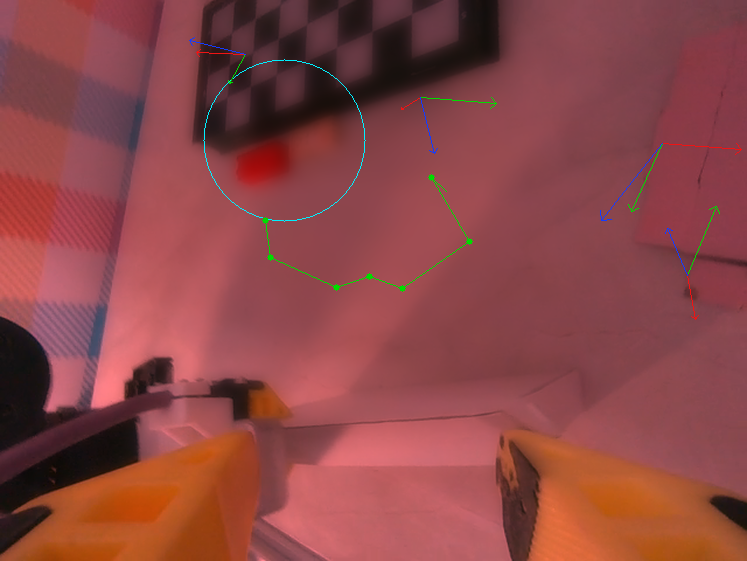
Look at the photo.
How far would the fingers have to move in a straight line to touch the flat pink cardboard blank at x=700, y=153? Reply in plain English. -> Measured at the fingertips, my distance to the flat pink cardboard blank at x=700, y=153 is 301 mm.
